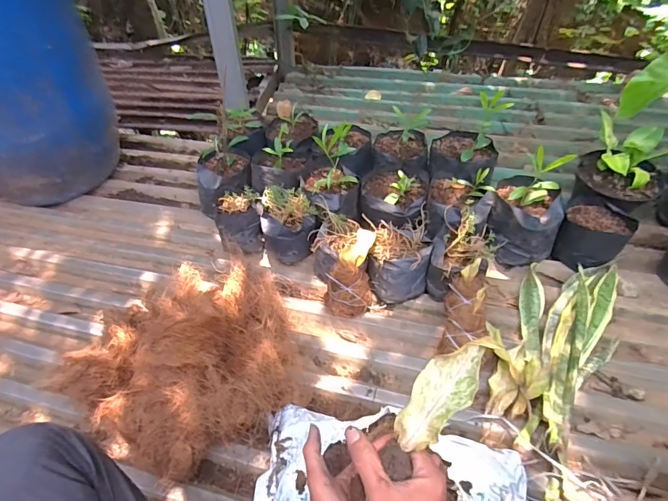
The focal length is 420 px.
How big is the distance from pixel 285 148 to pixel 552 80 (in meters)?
1.097

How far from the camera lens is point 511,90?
1558 millimetres

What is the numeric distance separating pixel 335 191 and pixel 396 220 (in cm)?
16.9

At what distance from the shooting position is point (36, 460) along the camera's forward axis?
358mm

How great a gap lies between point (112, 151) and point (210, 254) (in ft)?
1.559

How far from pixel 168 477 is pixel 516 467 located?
551mm

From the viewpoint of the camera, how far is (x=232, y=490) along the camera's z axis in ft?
2.267

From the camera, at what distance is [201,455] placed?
660 mm

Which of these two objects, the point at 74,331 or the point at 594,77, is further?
the point at 594,77

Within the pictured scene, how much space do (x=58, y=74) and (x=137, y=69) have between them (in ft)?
2.995

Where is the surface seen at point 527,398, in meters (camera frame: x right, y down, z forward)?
(0.335, 0.259, 0.766)

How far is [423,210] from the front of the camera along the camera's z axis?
3.222 ft

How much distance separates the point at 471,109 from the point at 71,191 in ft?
4.168

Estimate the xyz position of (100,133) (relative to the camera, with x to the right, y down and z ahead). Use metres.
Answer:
(-0.660, -0.329, 1.112)

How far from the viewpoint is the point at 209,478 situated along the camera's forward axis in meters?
0.698

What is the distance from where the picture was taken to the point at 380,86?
1609 millimetres

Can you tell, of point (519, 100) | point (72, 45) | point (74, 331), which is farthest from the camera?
point (519, 100)

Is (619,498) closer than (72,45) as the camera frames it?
Yes

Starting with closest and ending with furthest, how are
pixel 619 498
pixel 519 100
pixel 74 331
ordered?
1. pixel 619 498
2. pixel 74 331
3. pixel 519 100

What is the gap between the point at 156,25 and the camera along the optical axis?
2034mm

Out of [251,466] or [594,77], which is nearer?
[251,466]

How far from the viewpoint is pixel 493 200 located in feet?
3.213

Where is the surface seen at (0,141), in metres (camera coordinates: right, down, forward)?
(-0.845, -0.277, 0.971)
